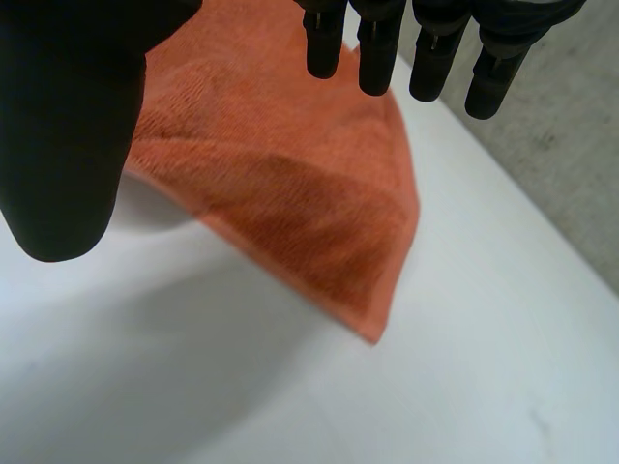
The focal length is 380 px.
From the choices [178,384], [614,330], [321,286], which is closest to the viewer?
[178,384]

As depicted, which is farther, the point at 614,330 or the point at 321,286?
the point at 614,330

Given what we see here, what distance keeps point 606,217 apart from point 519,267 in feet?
0.798

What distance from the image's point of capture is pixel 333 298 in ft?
0.774

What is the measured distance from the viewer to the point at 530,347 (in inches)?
12.63

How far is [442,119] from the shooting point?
23.37 inches

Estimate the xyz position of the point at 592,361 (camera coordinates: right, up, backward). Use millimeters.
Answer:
(282, -130, -372)

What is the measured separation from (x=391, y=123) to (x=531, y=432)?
29.8 cm

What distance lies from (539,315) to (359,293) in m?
0.227

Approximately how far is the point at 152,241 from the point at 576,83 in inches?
23.70

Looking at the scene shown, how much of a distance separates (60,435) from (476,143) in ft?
2.103

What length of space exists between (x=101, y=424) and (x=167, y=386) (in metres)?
0.028

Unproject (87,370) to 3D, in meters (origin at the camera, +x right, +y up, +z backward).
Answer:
(-0.089, -0.058, -0.155)

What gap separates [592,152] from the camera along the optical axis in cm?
53.1

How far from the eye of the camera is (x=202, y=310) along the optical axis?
0.632 ft

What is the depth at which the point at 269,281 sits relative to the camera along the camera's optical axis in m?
0.222

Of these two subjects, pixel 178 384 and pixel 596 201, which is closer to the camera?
pixel 178 384

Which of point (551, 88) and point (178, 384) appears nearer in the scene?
point (178, 384)

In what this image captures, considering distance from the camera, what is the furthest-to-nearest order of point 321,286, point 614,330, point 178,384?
1. point 614,330
2. point 321,286
3. point 178,384

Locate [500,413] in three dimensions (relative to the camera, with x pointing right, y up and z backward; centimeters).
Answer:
(13.3, -12.6, -25.8)

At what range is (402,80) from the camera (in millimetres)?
605

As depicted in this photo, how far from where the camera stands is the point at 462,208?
415 millimetres

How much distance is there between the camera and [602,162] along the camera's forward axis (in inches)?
20.68
